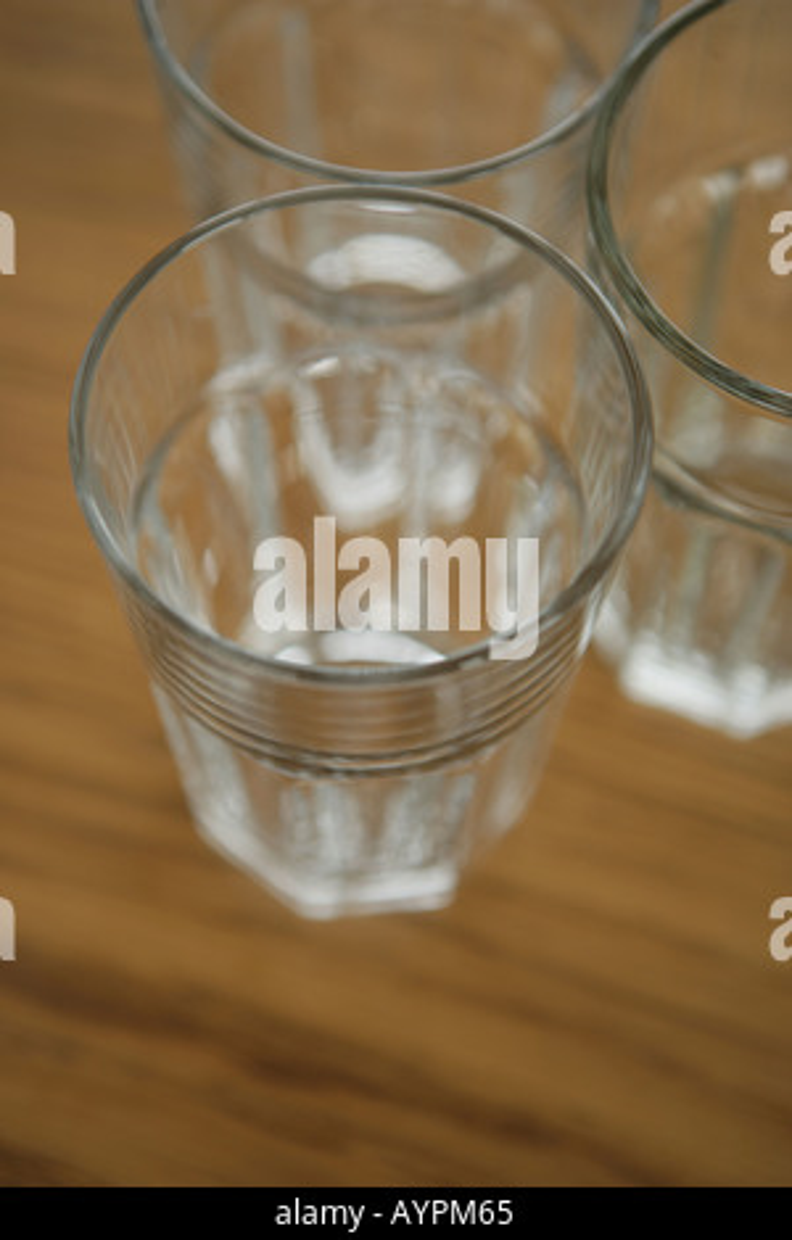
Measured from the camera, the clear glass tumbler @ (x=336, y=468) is 18.0 inches away.
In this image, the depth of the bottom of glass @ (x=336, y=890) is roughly 17.0 inches.
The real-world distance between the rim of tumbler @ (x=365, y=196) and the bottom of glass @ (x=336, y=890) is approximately 4.4 inches.
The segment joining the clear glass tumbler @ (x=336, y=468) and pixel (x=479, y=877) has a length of 3.0 inches.
